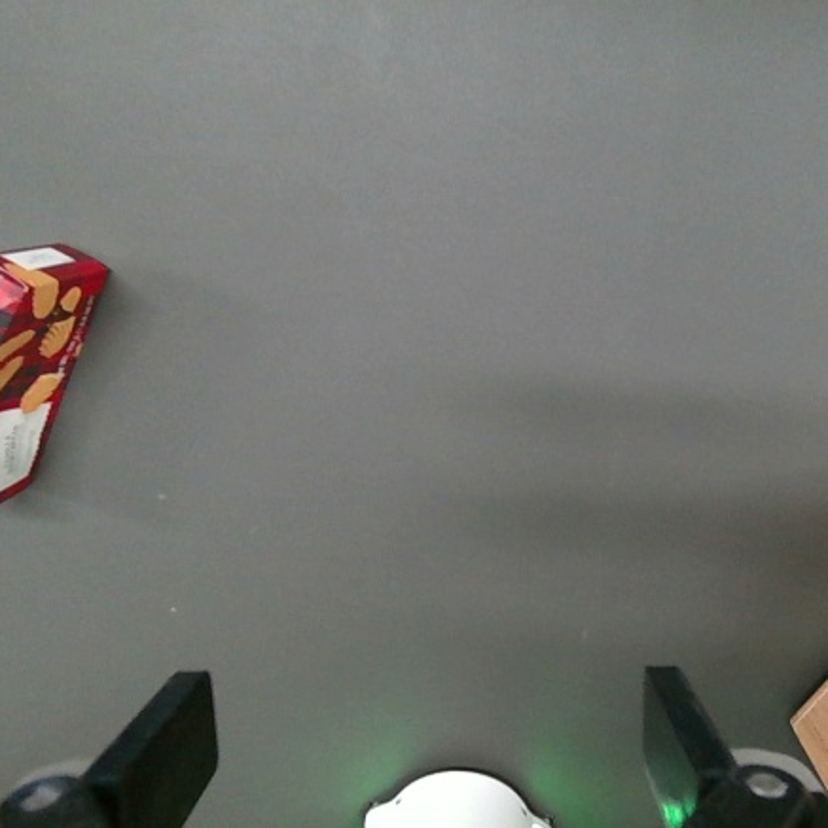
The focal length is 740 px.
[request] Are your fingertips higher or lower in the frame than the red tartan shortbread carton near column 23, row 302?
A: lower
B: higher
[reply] A
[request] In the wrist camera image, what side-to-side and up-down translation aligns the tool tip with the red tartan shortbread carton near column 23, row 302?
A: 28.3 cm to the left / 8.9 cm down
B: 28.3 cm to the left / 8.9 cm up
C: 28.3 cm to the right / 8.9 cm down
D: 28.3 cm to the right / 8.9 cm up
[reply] B
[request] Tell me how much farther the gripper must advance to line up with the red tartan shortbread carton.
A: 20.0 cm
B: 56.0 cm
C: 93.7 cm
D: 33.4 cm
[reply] D
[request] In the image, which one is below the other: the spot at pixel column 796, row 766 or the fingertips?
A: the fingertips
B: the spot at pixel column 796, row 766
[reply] B
